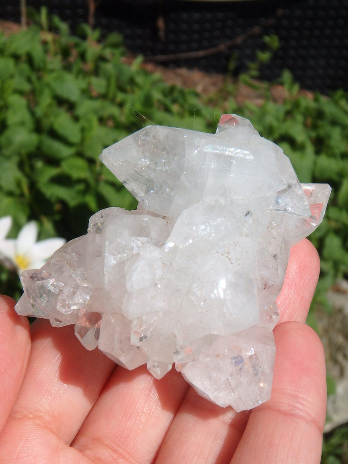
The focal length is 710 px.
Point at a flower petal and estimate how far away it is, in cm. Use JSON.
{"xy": [44, 248], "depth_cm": 37.4}
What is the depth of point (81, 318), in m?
0.294
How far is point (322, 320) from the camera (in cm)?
47.4
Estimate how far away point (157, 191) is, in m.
0.297
